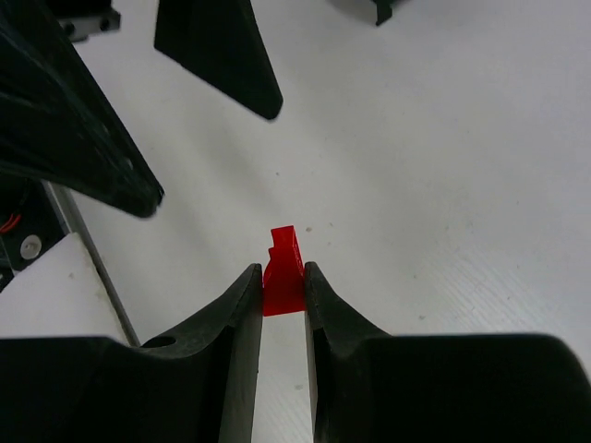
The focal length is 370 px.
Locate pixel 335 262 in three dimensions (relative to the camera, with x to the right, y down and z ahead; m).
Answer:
(0.036, 0.036, 0.341)

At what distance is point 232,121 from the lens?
41.3 cm

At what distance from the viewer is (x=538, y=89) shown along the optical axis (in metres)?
0.339

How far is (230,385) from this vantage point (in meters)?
0.082

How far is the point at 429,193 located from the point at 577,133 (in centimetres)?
13.7

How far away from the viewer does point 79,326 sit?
38.5 cm

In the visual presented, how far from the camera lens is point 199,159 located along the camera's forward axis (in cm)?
41.0

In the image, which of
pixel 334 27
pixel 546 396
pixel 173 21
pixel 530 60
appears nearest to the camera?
pixel 546 396

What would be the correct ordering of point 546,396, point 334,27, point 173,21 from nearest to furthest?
point 546,396, point 173,21, point 334,27

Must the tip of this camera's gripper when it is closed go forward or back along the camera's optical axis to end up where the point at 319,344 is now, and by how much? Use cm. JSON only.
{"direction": "back", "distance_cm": 7.4}

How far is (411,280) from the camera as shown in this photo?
0.320 m

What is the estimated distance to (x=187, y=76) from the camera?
0.448 m

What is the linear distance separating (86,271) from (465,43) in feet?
1.552

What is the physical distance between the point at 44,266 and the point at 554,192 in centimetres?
53.1

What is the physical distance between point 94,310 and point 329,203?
273 mm

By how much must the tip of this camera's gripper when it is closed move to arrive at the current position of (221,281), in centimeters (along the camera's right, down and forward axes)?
(-7.1, 3.8, 21.5)

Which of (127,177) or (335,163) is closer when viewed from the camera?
(127,177)

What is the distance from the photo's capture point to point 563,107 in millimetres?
329

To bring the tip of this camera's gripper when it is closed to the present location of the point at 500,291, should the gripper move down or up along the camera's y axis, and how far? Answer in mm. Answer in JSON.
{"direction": "down", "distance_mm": 37}

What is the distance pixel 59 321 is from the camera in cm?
39.3

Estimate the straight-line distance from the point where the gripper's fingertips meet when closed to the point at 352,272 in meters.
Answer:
0.195

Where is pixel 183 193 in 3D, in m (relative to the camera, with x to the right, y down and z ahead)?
(-0.126, -0.034, 0.403)

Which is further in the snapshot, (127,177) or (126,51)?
(126,51)

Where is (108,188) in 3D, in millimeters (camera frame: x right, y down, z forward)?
(-55, -10, 106)

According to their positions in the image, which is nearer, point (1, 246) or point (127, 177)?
point (127, 177)

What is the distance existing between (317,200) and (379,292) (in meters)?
0.106

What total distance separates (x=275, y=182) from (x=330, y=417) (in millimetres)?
325
